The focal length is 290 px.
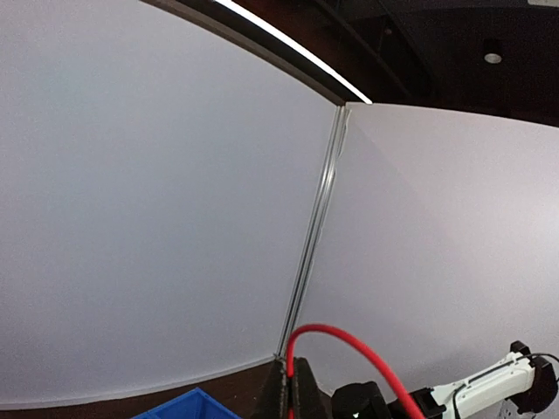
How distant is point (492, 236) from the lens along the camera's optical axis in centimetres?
63.1

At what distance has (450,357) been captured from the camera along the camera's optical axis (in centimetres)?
66.1

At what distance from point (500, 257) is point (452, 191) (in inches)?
8.86

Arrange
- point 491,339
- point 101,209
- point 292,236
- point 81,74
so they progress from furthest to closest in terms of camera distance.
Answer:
point 292,236, point 491,339, point 101,209, point 81,74

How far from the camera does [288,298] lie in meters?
1.020

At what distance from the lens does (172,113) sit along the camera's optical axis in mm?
585

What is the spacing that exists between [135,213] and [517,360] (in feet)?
2.567

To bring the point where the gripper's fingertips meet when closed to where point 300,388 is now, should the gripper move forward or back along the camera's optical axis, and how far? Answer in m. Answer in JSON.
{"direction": "back", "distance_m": 0.021}

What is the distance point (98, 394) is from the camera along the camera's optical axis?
561 millimetres

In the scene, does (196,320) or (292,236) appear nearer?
(196,320)

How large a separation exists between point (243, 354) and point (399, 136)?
34.23 inches

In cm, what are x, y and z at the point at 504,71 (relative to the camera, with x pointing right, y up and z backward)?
(218.0, 147.9, -214.0)

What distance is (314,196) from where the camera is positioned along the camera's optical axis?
99.1 centimetres

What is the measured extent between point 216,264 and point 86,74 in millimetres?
558

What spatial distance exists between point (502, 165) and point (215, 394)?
101.0cm

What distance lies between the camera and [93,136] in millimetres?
479

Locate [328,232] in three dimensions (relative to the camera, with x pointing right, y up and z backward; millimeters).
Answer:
(140, -47, -982)

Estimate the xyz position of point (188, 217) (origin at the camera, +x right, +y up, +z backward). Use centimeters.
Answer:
(-23.7, 0.2, -67.9)

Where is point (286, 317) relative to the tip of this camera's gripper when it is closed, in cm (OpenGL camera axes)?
(-0.5, -30.8, -94.1)

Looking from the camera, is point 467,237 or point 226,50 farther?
point 467,237

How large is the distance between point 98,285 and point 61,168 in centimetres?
26.3

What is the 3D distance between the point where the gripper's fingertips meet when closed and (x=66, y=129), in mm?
586

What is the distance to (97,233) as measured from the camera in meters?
0.526

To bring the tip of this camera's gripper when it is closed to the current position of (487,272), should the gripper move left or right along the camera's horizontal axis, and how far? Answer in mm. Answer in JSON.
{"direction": "right", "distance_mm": 515}

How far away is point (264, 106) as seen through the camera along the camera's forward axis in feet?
2.484

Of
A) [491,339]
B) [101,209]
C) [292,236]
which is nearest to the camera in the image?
[101,209]

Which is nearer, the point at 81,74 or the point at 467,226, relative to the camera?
the point at 81,74
